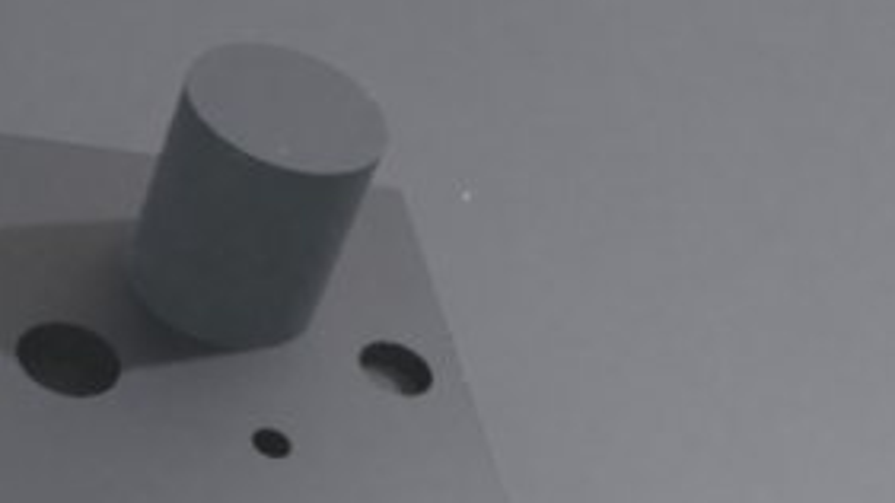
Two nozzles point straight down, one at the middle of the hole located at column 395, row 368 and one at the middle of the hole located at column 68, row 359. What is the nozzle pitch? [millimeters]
50 millimetres
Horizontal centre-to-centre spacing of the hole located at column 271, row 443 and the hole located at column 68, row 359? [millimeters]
30 millimetres
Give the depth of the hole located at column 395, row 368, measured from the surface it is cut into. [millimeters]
5 millimetres
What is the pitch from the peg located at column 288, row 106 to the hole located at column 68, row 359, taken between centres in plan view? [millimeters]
33 millimetres
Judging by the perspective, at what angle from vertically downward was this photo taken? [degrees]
55°
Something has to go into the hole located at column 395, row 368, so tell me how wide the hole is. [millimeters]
12 millimetres
